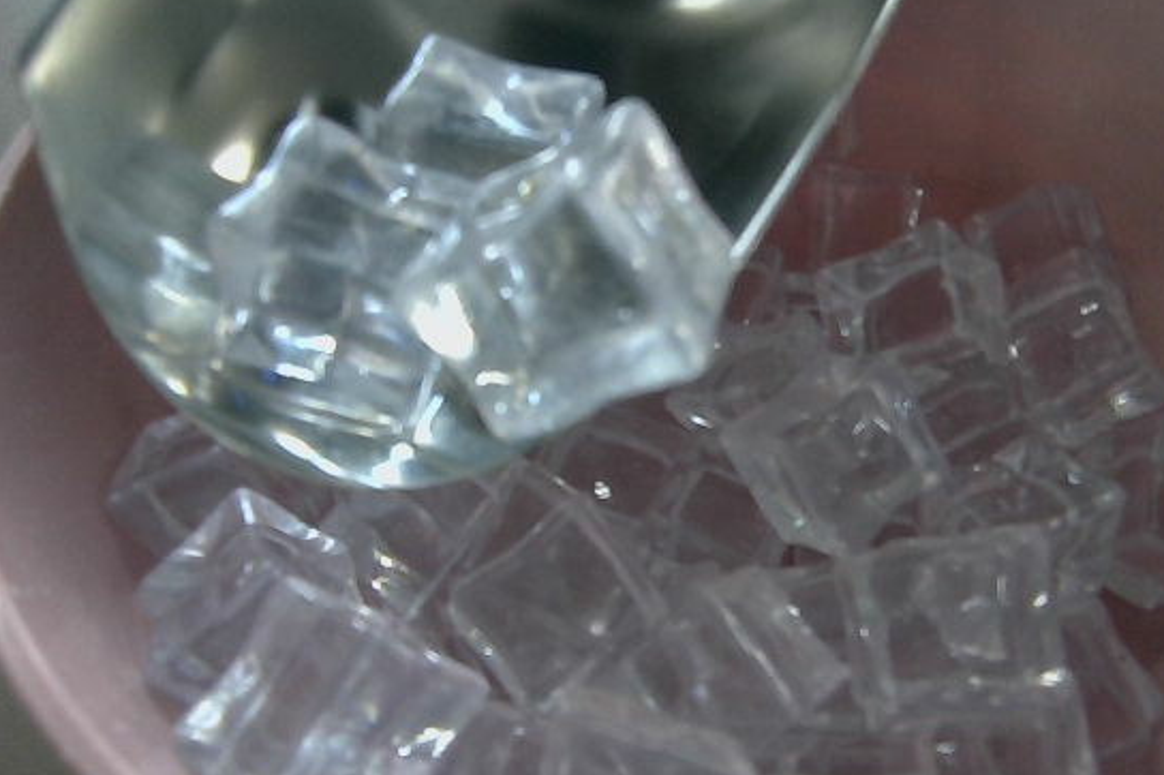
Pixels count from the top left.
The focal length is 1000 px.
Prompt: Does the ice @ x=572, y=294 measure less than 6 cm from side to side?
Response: yes

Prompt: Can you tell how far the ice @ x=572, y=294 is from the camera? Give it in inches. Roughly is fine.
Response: about 5 in

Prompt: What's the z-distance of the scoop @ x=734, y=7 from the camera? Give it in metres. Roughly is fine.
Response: about 0.17 m

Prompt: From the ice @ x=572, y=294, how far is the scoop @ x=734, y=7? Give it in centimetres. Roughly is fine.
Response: about 7 cm

